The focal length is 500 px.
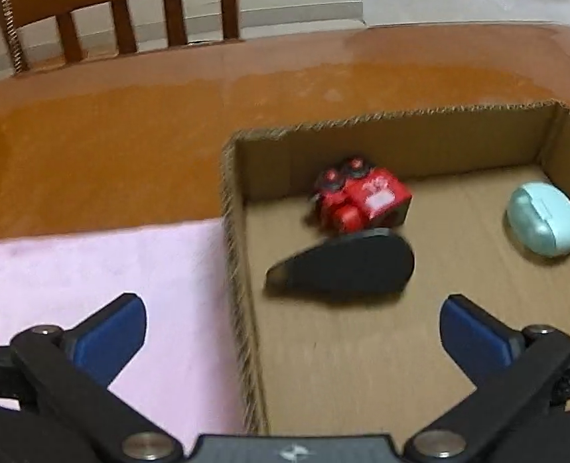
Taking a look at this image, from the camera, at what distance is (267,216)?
0.33 metres

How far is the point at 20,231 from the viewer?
34.2 cm

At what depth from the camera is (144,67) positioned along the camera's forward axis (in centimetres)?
47.5

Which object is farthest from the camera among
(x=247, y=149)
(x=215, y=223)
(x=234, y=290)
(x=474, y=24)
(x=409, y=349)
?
(x=474, y=24)

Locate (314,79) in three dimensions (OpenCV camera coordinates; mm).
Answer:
(28, -143, 454)

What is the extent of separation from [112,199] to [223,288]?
120 mm

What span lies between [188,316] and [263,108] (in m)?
0.21

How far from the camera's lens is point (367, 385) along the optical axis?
0.838 feet

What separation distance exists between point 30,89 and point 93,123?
0.12 m

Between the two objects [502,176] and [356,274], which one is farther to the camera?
[502,176]

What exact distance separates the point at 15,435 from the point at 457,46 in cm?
54.7

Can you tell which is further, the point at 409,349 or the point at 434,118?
the point at 434,118

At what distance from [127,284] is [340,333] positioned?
0.461 feet

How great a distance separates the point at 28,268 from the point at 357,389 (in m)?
0.24

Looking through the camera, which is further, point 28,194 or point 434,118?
point 28,194

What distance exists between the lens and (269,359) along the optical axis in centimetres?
26.5

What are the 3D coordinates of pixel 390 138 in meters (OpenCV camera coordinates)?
(0.070, -0.061, 0.318)

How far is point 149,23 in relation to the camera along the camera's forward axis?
1812 millimetres

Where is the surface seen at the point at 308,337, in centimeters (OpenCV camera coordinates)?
(1.3, 6.0, 27.5)

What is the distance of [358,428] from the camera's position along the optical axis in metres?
0.24

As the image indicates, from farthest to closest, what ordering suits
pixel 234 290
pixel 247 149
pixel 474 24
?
pixel 474 24 > pixel 247 149 > pixel 234 290

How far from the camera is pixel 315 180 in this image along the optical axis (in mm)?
332

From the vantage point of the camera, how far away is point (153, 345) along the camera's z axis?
0.28 metres
